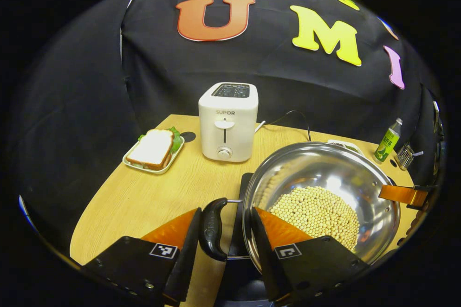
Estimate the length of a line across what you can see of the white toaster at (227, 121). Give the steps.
True size ≈ 10.6 cm
Endpoints: (200, 121), (256, 121)
Apparent size = 256 - 200 = 56 px
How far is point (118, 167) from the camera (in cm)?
28.9
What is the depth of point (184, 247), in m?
0.074
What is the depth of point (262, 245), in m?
0.084
